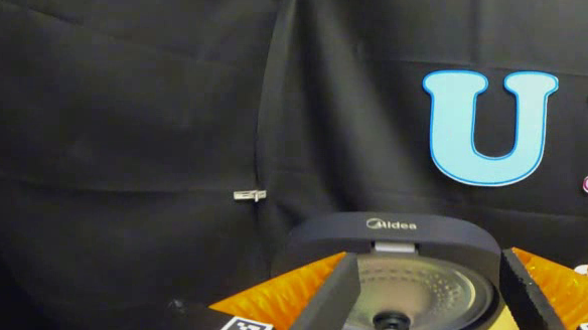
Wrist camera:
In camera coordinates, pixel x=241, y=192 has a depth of 0.968 m.
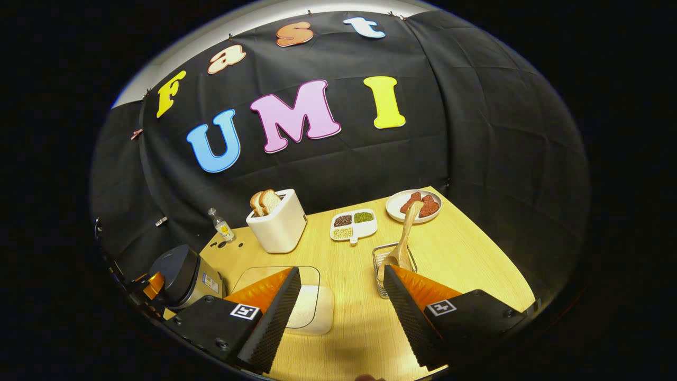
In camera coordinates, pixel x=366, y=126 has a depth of 0.717 m.
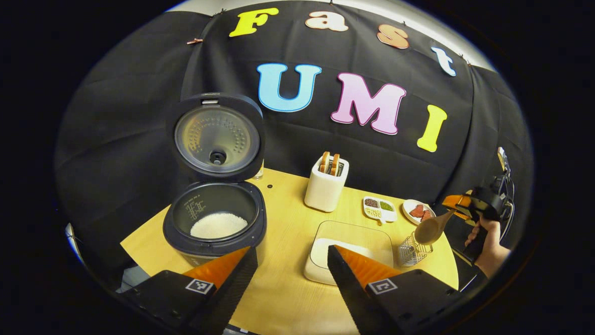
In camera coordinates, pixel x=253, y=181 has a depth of 0.706 m.
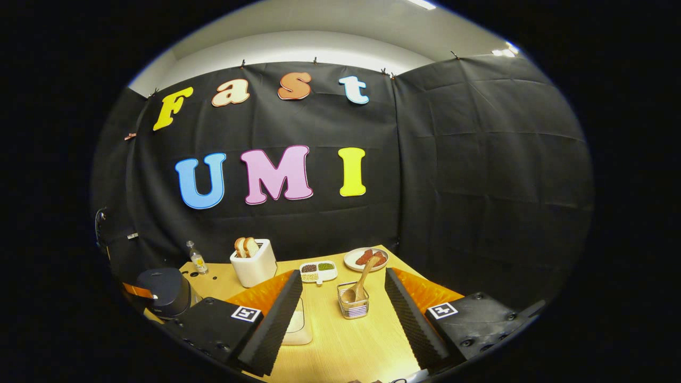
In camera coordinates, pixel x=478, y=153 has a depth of 0.692 m.
